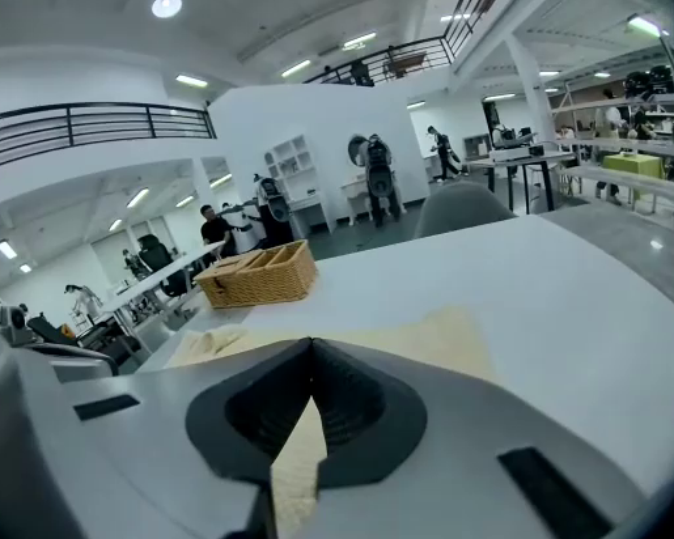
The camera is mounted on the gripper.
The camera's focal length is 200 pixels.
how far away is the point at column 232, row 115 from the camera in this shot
3.2m
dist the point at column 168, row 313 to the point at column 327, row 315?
1.8m
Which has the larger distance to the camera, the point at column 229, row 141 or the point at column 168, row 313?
the point at column 229, row 141
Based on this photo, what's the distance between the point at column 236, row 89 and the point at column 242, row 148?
1.4m
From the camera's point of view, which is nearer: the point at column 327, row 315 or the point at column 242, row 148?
the point at column 327, row 315
